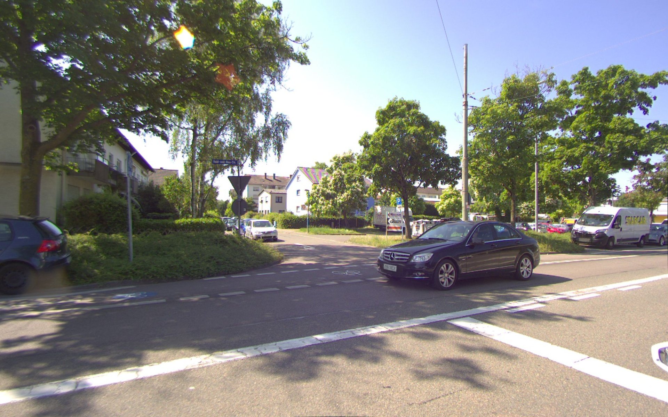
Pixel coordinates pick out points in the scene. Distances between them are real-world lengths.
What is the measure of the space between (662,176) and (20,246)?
42777 millimetres

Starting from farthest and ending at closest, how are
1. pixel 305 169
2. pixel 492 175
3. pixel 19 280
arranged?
pixel 305 169 → pixel 492 175 → pixel 19 280

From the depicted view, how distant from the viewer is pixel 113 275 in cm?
784

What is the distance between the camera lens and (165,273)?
8408 millimetres

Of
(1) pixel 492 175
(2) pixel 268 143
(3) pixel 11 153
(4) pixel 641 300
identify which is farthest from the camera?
(2) pixel 268 143

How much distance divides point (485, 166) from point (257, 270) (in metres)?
13.7

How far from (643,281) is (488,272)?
3.93m

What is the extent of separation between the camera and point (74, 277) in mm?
7591

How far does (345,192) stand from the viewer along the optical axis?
38559 mm

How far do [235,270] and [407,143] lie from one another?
1648cm

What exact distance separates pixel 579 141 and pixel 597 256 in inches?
578

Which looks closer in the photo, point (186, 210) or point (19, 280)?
point (19, 280)

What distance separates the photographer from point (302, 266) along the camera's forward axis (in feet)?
33.8

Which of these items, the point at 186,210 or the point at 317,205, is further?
the point at 317,205

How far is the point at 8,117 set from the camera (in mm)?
13923

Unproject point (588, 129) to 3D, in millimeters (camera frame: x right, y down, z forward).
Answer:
(18291, -5689, 24851)

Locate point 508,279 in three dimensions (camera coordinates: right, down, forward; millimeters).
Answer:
(4149, 1581, 8261)

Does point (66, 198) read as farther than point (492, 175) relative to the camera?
No

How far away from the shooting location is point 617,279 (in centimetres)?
842

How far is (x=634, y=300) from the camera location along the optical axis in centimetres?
632

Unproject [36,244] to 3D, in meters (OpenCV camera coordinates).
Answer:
(-6.07, 0.66, 6.91)

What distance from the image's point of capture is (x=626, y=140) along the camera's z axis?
69.7ft

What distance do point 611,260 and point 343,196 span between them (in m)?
27.9
